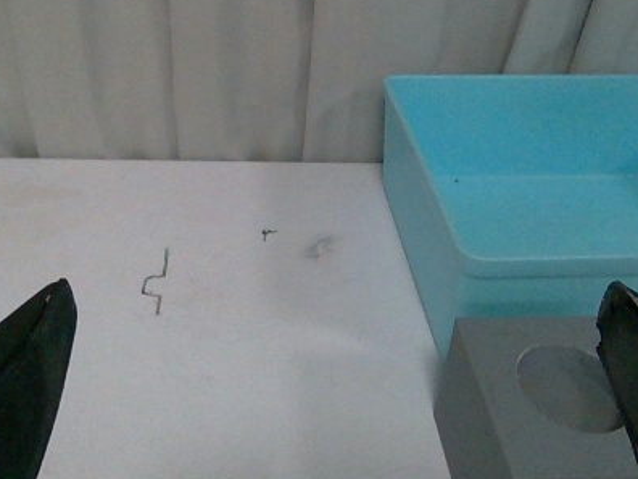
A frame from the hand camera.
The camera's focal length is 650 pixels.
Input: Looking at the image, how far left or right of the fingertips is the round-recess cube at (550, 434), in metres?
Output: 0.11 m to the right
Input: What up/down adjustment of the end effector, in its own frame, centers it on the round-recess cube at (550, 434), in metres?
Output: 0.17 m down
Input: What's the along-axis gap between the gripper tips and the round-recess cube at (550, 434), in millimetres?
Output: 100 mm
